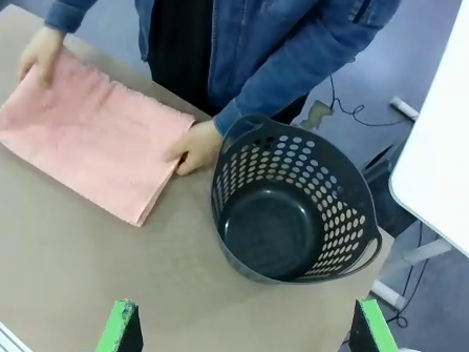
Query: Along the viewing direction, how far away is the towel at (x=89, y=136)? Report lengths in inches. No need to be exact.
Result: 29 inches.
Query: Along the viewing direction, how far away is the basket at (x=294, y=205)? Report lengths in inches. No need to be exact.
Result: 29 inches.
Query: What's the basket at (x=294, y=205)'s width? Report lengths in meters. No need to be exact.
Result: Approximately 0.26 meters.
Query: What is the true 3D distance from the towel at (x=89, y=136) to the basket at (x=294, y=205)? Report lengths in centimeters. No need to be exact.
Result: approx 44 centimeters
